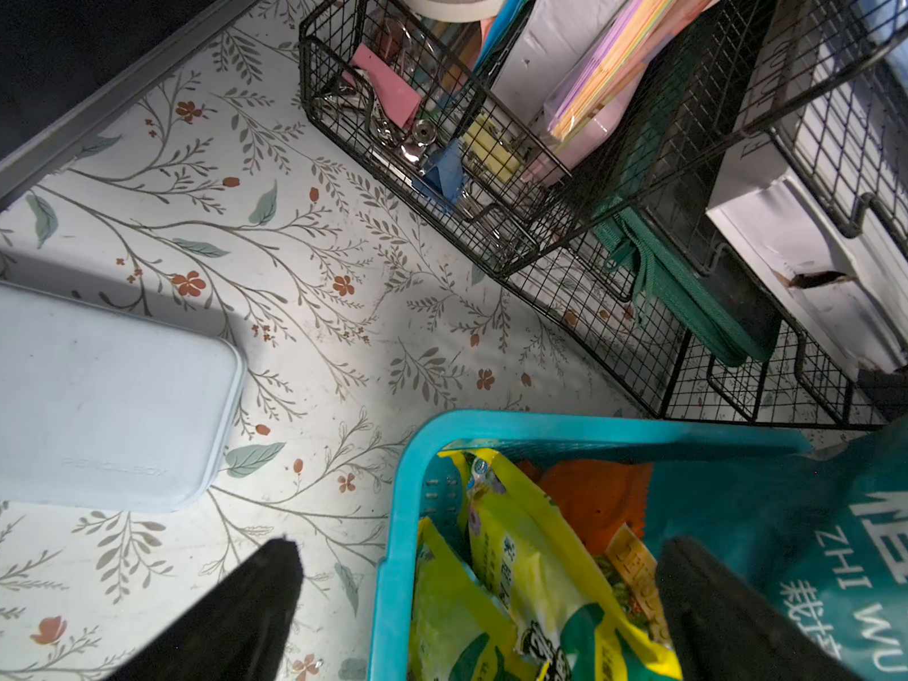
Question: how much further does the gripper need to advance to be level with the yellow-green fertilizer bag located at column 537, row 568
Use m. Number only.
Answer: 0.047

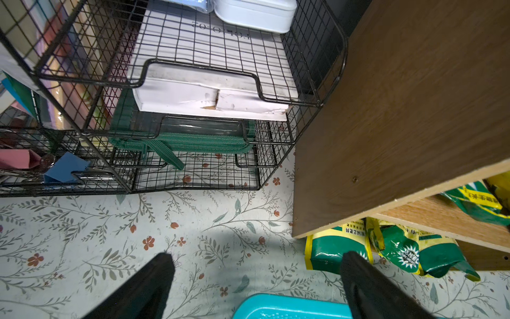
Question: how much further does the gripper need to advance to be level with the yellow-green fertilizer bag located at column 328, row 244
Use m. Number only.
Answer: 0.138

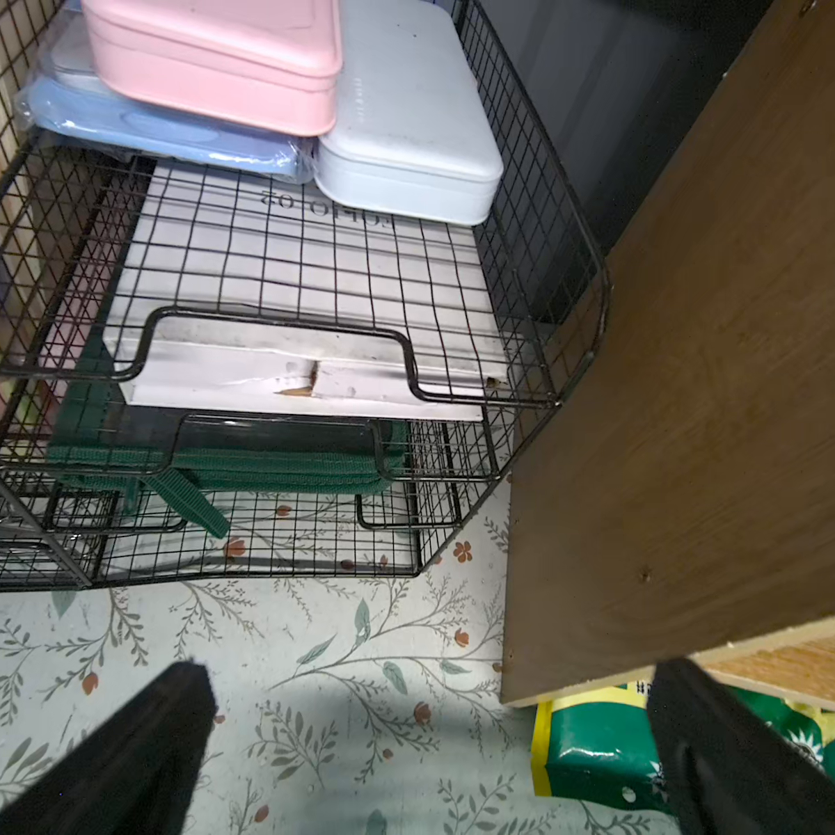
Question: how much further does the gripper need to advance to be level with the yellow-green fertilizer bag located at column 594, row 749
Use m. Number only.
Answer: 0.110

